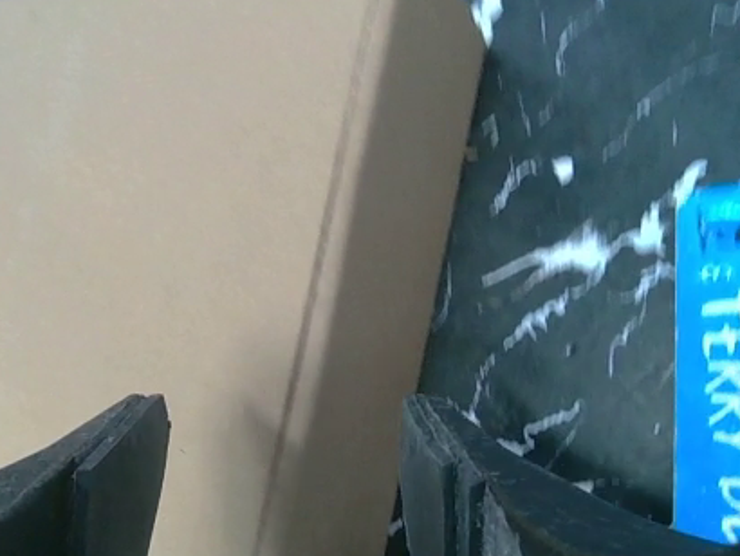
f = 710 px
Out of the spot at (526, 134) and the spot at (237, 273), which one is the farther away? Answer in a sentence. Comparing the spot at (237, 273) and the spot at (526, 134), the more distant object is the spot at (526, 134).
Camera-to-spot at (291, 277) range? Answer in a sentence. From the viewpoint of this photo, the spot at (291, 277) is 17.1 cm away.
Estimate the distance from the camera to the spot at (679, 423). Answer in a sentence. Seen from the camera, the spot at (679, 423) lies at a depth of 15.8 cm.
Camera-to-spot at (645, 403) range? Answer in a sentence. From where the picture was taken, the spot at (645, 403) is about 18.7 cm away.
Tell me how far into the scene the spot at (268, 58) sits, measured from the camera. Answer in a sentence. From the lens, the spot at (268, 58) is about 18.9 cm away.
